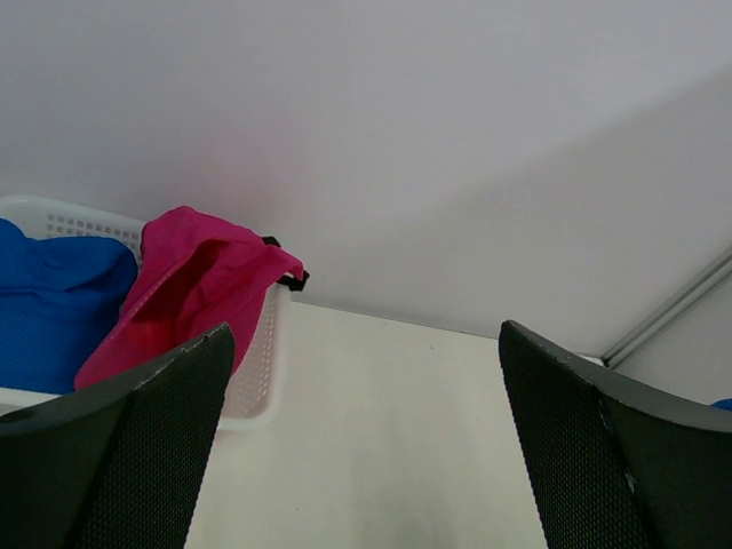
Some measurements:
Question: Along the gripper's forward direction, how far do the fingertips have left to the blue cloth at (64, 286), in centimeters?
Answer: Around 20.6 cm to go.

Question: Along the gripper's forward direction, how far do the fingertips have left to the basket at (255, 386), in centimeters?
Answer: Around 14.9 cm to go.

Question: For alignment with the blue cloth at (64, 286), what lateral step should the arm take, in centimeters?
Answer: Around 31.5 cm left.

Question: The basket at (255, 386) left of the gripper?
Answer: yes

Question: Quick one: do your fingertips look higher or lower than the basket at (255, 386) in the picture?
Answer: The fingertips are higher in the picture.

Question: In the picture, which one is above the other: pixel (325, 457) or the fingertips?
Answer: The fingertips appear above pixel (325, 457) in the picture.

